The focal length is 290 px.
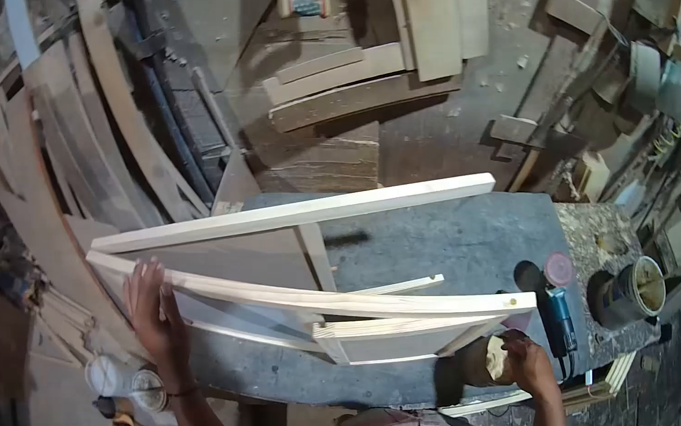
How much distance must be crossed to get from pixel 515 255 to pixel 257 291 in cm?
71.6

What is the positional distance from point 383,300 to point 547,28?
85.1cm

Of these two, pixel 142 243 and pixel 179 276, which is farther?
pixel 142 243

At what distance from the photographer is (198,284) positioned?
316mm

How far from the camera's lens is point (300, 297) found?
12.06 inches

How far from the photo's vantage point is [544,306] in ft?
1.928

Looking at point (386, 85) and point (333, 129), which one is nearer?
point (386, 85)

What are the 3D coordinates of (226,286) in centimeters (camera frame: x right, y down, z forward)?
(-13.6, 8.7, 31.3)

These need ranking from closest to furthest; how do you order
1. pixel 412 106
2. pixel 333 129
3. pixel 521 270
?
pixel 521 270 < pixel 412 106 < pixel 333 129

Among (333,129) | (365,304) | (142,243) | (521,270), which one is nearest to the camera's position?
(365,304)

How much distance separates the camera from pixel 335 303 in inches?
11.98

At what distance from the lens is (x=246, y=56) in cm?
70.1

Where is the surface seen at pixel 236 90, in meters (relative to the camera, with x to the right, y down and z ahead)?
(-0.337, -0.388, 0.812)

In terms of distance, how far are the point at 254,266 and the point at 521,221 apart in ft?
2.568

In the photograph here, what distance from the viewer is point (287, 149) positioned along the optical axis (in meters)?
1.065

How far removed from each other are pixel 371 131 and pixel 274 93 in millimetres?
373

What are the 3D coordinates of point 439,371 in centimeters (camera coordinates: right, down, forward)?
(23.9, 39.3, 59.9)

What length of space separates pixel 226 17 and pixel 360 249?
2.444ft

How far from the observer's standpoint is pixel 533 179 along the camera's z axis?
122.4cm

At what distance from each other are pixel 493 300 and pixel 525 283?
19.52 inches

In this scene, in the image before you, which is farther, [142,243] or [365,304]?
[142,243]

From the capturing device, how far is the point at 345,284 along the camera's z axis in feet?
2.387

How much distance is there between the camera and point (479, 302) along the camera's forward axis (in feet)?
0.944
